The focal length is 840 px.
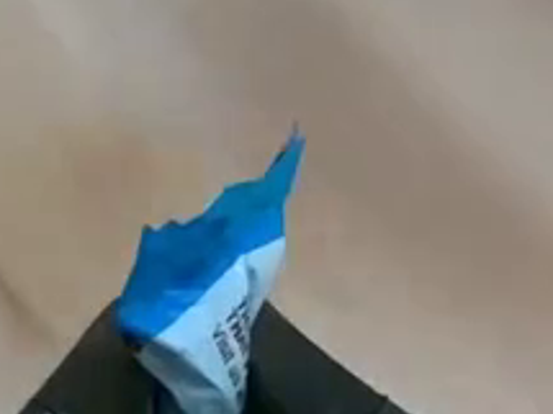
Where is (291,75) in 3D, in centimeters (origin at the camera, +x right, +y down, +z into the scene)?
(0.2, -2.6, 16.7)

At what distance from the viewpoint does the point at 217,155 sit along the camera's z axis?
0.169 metres

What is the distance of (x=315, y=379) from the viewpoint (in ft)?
0.276

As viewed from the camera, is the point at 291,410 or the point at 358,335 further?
the point at 358,335

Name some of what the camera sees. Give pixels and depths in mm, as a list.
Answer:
- blue-and-white bar (204, 320): 84 mm

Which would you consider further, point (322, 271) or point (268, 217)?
point (322, 271)

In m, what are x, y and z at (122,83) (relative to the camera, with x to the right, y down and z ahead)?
(-0.031, -0.025, 0.166)

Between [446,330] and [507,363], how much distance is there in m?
0.014

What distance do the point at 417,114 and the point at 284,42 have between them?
1.14 inches

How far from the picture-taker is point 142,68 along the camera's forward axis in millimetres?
166

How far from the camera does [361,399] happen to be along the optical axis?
0.264 ft

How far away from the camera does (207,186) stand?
17.0cm

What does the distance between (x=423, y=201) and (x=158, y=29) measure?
62 mm

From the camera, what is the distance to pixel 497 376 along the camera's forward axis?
17.6cm

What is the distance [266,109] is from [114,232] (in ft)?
0.130

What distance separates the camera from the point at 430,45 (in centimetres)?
16.7

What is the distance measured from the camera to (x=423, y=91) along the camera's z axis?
0.551 feet
